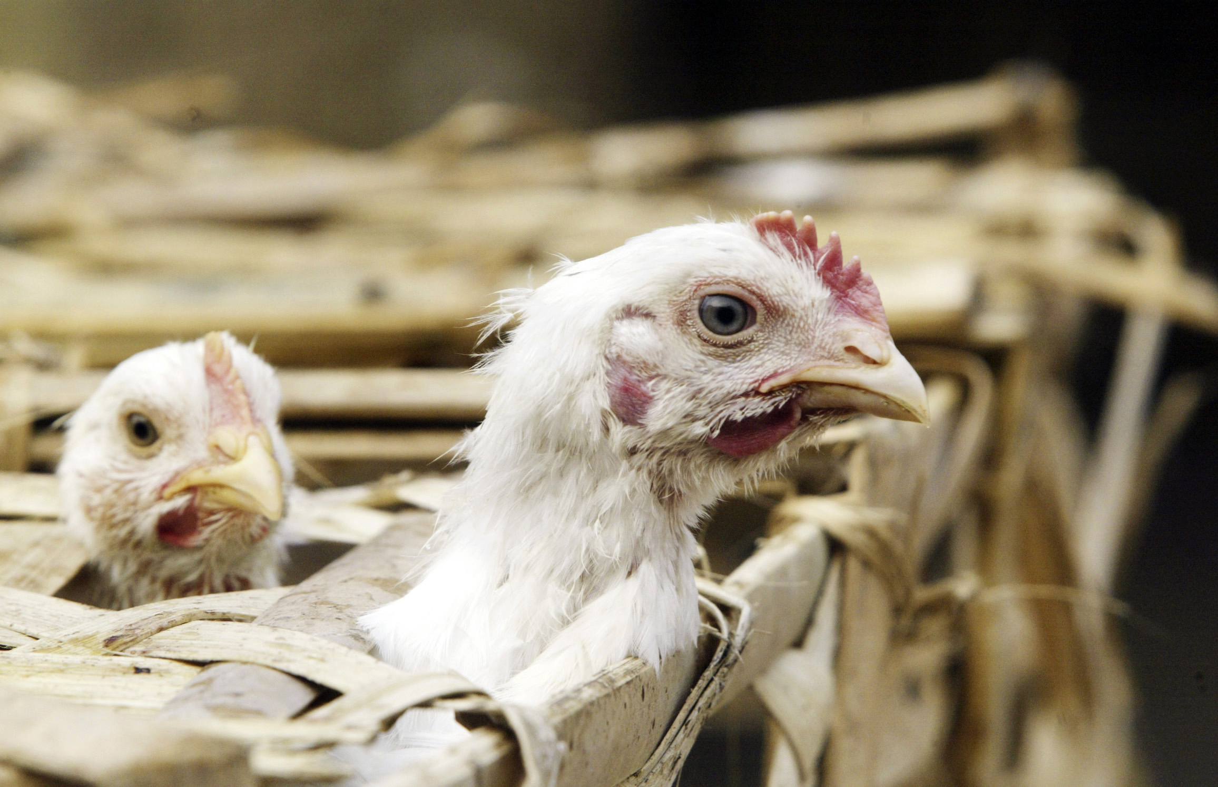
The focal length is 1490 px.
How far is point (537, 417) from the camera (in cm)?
31.8
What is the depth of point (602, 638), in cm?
30.5
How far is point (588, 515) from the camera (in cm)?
31.7
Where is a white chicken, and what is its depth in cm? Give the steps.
Position in the image: (631, 446)
Edges: (397, 729), (831, 236)
Span in the image = √((831 - 397)² + (729 - 236)²) = 657 px
True span ≈ 14.0 cm
Distance = focal length × true span / span in the image = 1490 × 14.0 / 657 = 31.8 cm
